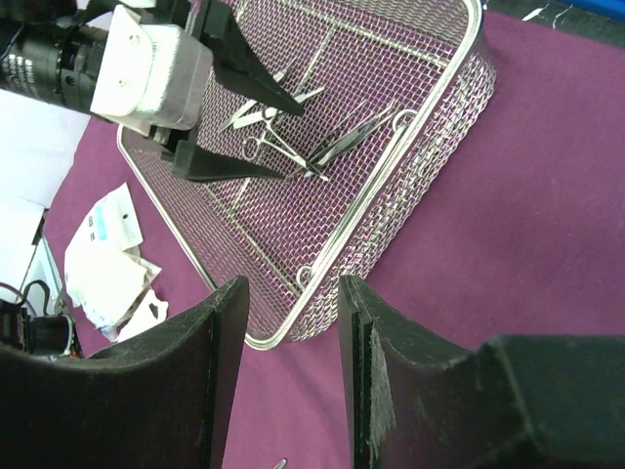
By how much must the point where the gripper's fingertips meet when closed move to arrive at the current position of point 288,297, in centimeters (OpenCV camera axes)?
(-1.3, 3.4, 18.4)

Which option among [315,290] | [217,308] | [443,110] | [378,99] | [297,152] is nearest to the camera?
[217,308]

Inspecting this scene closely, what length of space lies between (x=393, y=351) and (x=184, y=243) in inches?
11.31

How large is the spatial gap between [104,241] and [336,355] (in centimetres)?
37.7

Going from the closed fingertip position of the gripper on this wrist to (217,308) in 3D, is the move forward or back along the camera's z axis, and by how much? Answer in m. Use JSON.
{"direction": "back", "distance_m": 0.046}

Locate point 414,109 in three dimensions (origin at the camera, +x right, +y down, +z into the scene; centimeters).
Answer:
(7.4, -9.3, 27.8)

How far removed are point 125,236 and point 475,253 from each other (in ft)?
1.472

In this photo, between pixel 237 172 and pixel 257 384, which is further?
pixel 257 384

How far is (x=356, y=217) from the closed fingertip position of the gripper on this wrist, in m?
0.084

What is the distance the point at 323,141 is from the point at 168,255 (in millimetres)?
254

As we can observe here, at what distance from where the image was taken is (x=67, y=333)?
59.2 cm

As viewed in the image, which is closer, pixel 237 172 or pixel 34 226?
pixel 237 172

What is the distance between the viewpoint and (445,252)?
255 millimetres

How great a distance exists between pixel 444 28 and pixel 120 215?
46.4 centimetres

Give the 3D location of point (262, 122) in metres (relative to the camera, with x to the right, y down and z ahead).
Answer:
(-0.052, -0.117, 0.387)

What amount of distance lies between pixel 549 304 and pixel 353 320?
0.160 m

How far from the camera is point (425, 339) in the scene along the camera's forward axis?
8.2 centimetres

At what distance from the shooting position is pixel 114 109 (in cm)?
17.6

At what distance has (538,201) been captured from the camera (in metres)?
0.223

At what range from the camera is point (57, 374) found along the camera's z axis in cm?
4.0

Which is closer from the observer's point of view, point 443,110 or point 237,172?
point 443,110

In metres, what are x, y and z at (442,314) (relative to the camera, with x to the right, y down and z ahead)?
(0.085, 0.050, 0.251)

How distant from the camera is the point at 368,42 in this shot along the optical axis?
0.317 meters

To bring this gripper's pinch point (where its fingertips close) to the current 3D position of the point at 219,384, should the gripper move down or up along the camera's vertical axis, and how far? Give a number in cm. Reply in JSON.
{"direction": "down", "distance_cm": 2.1}

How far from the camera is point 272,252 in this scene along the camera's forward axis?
0.355m

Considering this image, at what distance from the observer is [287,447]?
0.317 meters

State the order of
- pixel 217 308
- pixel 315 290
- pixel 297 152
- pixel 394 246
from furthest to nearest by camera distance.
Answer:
pixel 297 152
pixel 394 246
pixel 315 290
pixel 217 308
